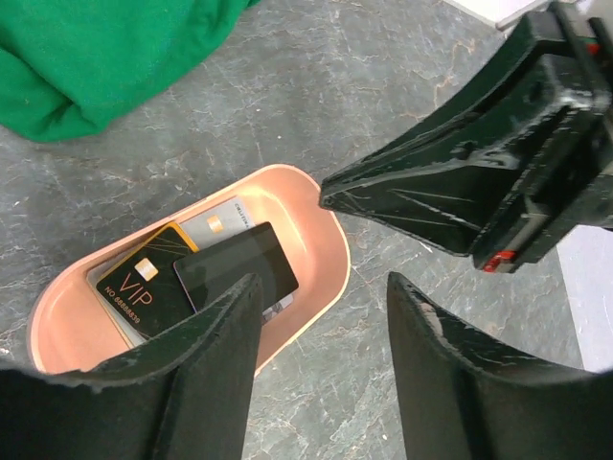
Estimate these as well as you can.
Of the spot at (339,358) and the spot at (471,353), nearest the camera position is the spot at (471,353).
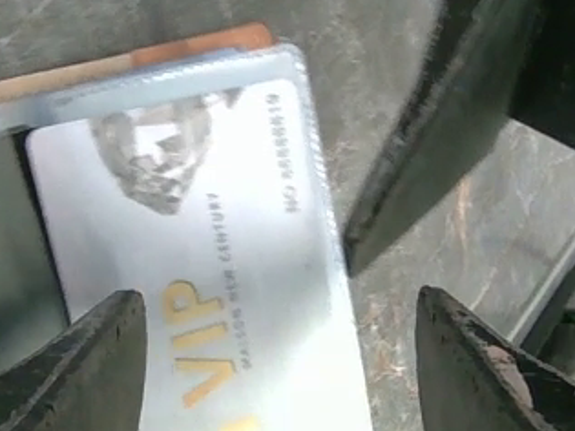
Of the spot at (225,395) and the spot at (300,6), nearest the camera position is the spot at (225,395).
